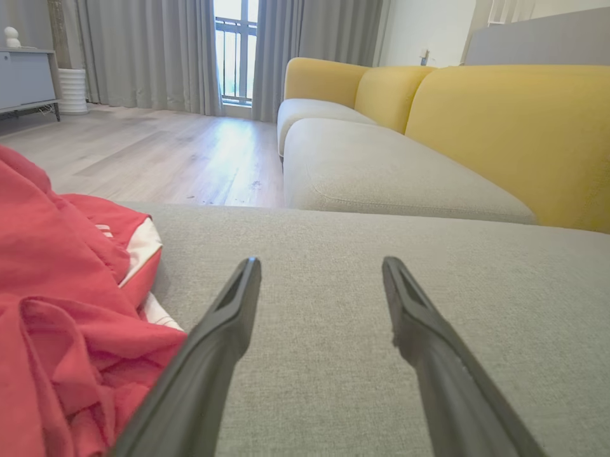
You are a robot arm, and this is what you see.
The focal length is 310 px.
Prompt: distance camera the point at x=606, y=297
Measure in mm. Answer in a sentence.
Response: Seen from the camera, the point at x=606, y=297 lies at a depth of 300mm.

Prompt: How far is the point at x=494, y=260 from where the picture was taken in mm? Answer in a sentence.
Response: The camera sees the point at x=494, y=260 at a depth of 345mm.

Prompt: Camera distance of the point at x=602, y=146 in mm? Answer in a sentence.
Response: The estimated depth of the point at x=602, y=146 from the camera is 616mm.

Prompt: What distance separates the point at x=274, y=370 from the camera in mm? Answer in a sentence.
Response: By my estimate, the point at x=274, y=370 is 193mm from the camera.

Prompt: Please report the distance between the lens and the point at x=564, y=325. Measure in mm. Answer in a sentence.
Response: In this image, the depth of the point at x=564, y=325 is roughly 252mm.

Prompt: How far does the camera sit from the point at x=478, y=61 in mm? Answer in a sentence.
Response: Seen from the camera, the point at x=478, y=61 lies at a depth of 1580mm.

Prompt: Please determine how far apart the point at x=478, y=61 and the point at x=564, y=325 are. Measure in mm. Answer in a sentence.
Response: The direct distance between the point at x=478, y=61 and the point at x=564, y=325 works out to 1770mm.

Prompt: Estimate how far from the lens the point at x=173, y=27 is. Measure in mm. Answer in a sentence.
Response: In camera coordinates, the point at x=173, y=27 has a depth of 3178mm.

